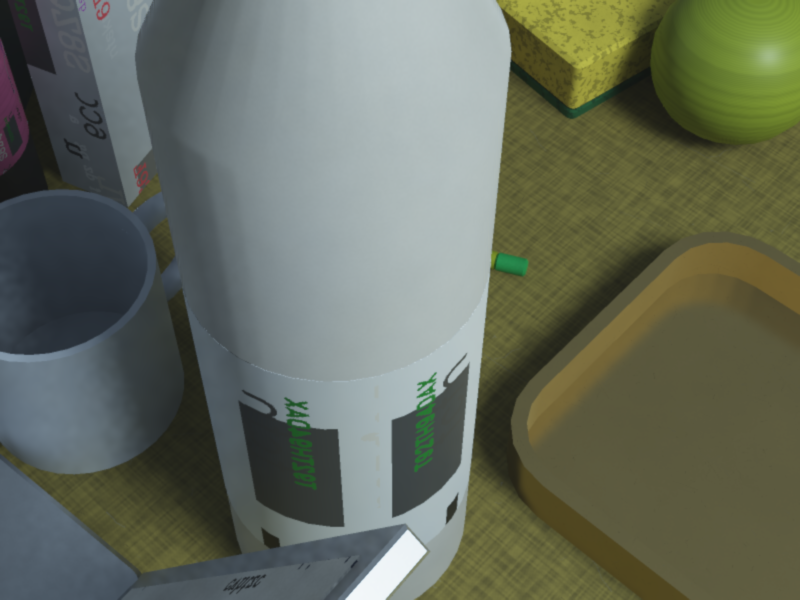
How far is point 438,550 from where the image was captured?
0.444 metres

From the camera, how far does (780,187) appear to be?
0.583 m

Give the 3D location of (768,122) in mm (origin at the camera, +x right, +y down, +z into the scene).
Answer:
(163, -79, 559)

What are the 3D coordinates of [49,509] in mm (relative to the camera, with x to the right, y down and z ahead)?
(-130, 78, 468)

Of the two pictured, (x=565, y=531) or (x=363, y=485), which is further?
(x=565, y=531)

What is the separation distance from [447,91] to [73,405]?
0.236 metres

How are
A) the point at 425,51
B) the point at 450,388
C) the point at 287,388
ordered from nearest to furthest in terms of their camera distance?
the point at 425,51, the point at 287,388, the point at 450,388

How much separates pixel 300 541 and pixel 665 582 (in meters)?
0.130

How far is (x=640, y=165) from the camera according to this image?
23.25 inches

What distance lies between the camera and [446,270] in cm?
31.3

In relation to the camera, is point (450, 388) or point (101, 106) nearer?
point (450, 388)

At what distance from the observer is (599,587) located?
463mm

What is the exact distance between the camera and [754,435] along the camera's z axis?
0.499 m

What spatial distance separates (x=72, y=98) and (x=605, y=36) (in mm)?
245

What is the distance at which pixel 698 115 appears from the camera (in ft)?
1.852

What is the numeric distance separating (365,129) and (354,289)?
0.048m

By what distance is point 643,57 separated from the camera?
0.610 meters
